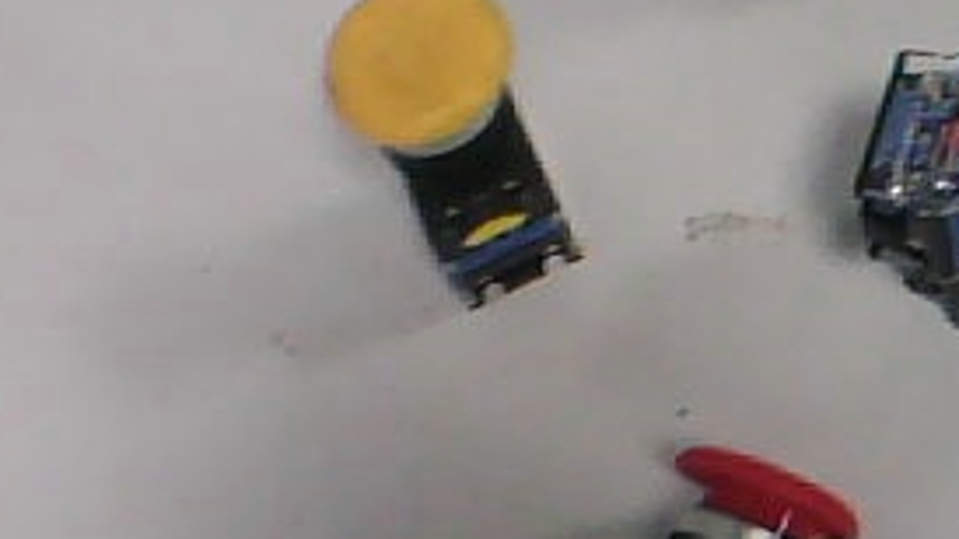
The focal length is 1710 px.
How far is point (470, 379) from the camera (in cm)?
38.3
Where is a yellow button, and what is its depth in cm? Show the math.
Position in the image: (421, 47)
Edges: (338, 103), (507, 19)
Apparent size = sqrt((507 - 338)^2 + (103 - 19)^2) = 189 px
Actual size ≈ 3.5 cm
Depth = focal length * actual size / apparent size = 1710 * 3.5 / 189 = 31.7 cm
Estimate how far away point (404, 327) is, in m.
0.391
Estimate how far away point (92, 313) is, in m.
0.406
